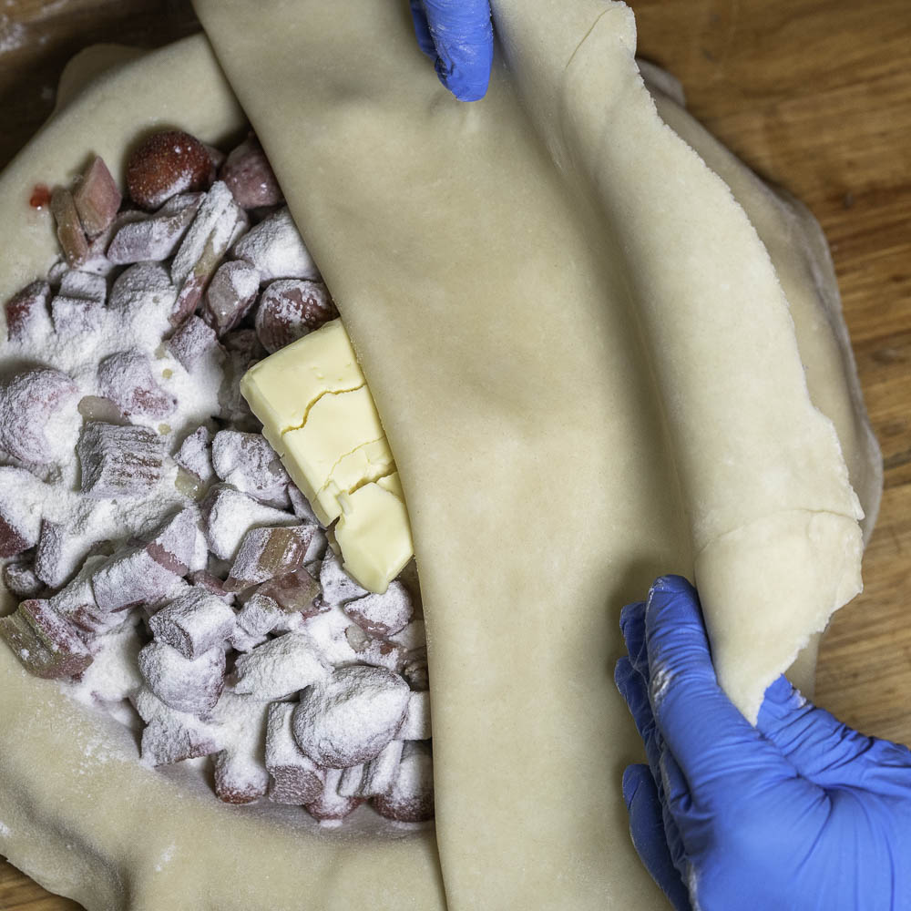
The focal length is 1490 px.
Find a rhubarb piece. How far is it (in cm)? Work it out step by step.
Position in the image: (204, 248)
Edge pixels: (173, 322), (230, 191)
Apparent size = sqrt((230 - 173)^2 + (322 - 191)^2) = 143 px
Actual size ≈ 4.2 cm
Depth = focal length * actual size / apparent size = 1490 * 4.2 / 143 = 43.8 cm
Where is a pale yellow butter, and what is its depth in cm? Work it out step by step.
Position in the image: (335, 449)
Edge pixels: (290, 345), (392, 578)
Apparent size = sqrt((392 - 290)^2 + (578 - 345)^2) = 254 px
Actual size ≈ 6.9 cm
Depth = focal length * actual size / apparent size = 1490 * 6.9 / 254 = 40.5 cm
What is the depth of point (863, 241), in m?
0.490
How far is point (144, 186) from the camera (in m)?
0.455
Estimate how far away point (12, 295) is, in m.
0.455
